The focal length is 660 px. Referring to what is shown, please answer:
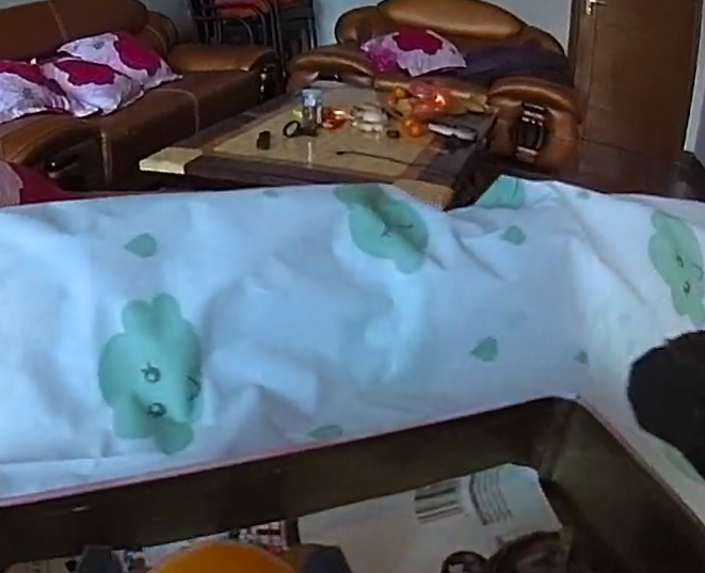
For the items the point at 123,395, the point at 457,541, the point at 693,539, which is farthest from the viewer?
the point at 123,395

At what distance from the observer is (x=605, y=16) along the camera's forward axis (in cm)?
390.7

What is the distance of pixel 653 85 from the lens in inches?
158.19

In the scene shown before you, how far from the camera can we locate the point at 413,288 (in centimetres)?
28.6

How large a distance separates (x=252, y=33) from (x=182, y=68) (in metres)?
0.761

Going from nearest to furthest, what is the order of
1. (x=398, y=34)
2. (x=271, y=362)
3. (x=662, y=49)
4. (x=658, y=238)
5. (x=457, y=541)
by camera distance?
1. (x=457, y=541)
2. (x=271, y=362)
3. (x=658, y=238)
4. (x=398, y=34)
5. (x=662, y=49)

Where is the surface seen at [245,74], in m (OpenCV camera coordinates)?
(-0.508, -1.119, 3.259)

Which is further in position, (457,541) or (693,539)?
(457,541)

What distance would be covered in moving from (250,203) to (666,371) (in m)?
0.203

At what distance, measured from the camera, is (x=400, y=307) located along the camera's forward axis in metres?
0.286

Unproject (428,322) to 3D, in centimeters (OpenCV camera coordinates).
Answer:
(3.3, 1.5, 28.7)

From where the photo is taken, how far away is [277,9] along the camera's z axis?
3.796 meters

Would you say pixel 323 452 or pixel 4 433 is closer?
pixel 323 452

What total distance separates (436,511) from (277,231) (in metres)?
0.136

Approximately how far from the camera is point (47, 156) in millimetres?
1870

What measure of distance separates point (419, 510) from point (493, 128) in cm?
228.5

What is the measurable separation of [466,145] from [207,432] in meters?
1.824

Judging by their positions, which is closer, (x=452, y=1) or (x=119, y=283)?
(x=119, y=283)

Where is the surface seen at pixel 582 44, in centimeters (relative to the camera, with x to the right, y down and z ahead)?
(159.8, -165.1, 401.2)

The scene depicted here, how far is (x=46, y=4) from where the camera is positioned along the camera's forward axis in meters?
2.729

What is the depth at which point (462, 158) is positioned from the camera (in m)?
1.822

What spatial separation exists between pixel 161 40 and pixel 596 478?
3746 millimetres

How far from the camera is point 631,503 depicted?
188mm
